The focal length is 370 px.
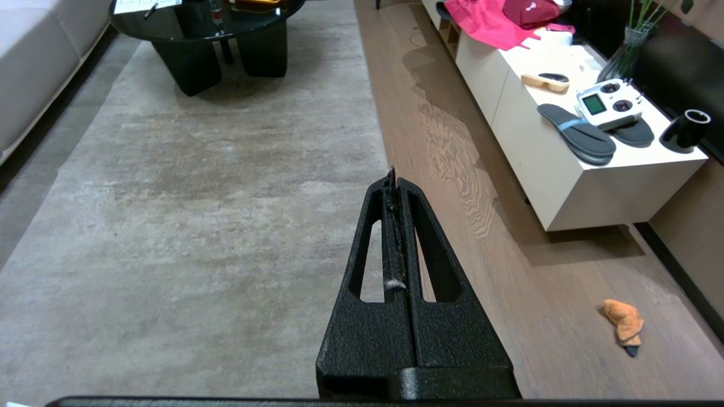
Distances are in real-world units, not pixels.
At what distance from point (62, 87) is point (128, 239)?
1051mm

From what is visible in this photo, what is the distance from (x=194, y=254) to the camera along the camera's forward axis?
1.296m

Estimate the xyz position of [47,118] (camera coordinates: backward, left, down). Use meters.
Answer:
(-1.805, 1.570, -0.477)

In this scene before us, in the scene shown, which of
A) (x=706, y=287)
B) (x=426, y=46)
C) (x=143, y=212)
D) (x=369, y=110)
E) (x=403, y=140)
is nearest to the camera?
(x=706, y=287)

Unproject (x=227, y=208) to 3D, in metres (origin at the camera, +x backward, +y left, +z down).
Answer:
(-1.428, 0.527, -0.016)

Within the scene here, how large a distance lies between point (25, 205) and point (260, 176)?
924 millimetres

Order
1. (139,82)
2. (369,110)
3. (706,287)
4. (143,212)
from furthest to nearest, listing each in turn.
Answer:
(139,82) → (369,110) → (143,212) → (706,287)

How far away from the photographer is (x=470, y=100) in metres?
1.896

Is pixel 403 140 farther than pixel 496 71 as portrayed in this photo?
Yes

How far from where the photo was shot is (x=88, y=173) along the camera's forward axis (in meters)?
1.552

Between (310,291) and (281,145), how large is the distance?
2.489 feet

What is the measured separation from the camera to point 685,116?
100.3 cm

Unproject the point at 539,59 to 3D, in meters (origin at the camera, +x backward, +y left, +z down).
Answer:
(-1.295, -0.635, -0.554)

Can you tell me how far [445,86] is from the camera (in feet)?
6.465

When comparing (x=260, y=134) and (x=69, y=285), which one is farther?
(x=260, y=134)

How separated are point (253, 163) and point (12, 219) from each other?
3.039 feet

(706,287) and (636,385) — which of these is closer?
(636,385)

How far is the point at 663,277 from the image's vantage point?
1.240 meters

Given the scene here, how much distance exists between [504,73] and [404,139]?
500 millimetres

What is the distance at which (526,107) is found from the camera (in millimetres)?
1280

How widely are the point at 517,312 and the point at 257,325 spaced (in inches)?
32.31

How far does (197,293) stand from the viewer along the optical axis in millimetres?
1201

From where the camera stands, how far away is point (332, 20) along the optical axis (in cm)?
247.3
